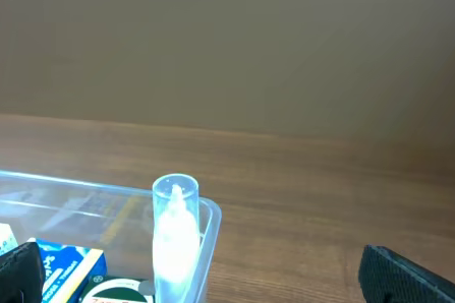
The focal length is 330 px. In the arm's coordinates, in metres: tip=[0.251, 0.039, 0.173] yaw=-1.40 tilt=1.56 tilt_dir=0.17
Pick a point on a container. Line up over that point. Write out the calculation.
Container: at (69, 211)
Spot straight below the gripper: below the picture
Offset right in the picture ≈ -0.135 m
Offset up in the picture ≈ 0.182 m
Picture right, in the arm's axes = (cos(yaw), sin(yaw)) = (cos(-1.40), sin(-1.40)) = (0.170, -0.985)
Picture up, in the arm's axes = (-sin(yaw), cos(yaw)) = (0.985, 0.170)
Move = offset right × picture right + offset up × picture up = -0.135 × (0.170, -0.985) + 0.182 × (0.985, 0.170) = (0.156, 0.164) m
New position = tip + move = (0.251, 0.039) + (0.156, 0.164) = (0.407, 0.203) m
Length of the move = √(0.156² + 0.164²) = 0.226 m
Already lined up (within 0.02 m)? 0.226 ≥ 0.02, so no
